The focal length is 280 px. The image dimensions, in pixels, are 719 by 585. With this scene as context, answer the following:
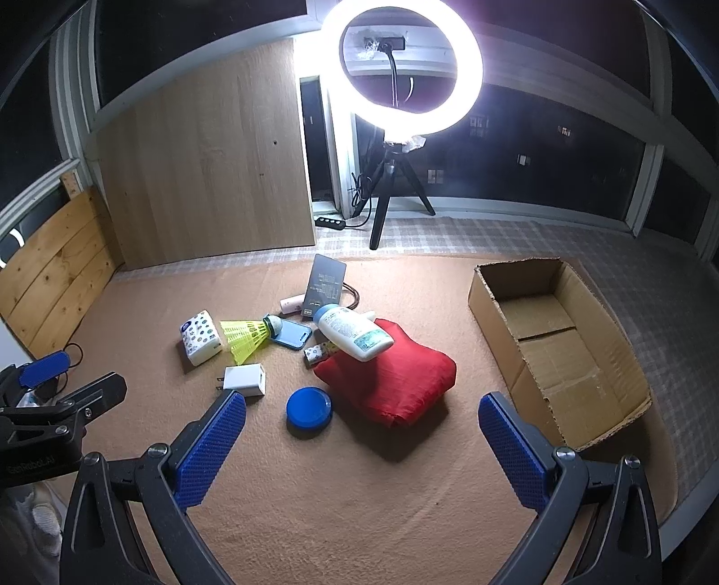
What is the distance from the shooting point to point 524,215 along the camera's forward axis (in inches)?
22.59

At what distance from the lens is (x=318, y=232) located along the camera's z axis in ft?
1.829

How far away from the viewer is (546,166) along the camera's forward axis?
502 millimetres

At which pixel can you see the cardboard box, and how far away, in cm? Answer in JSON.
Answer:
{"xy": [558, 356], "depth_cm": 29.8}

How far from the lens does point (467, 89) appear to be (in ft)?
0.838

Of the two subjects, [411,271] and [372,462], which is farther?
[411,271]

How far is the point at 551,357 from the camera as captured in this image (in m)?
0.300

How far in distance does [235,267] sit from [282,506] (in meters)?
0.429

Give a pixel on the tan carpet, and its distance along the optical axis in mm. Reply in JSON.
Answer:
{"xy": [359, 518], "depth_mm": 206}

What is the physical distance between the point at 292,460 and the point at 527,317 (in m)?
0.356

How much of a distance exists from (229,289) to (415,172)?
0.464 m

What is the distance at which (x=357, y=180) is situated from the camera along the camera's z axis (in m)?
0.520

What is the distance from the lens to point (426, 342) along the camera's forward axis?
1.122ft

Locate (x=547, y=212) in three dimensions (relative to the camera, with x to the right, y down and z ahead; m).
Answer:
(0.484, -0.258, 0.565)

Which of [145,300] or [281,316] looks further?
[145,300]

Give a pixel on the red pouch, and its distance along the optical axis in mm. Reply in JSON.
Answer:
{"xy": [396, 378], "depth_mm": 263}

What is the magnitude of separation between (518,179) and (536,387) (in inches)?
21.90

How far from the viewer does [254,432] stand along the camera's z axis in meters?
0.274

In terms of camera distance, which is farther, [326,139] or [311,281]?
[326,139]

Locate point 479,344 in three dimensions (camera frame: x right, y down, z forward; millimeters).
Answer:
(153, 41, 333)
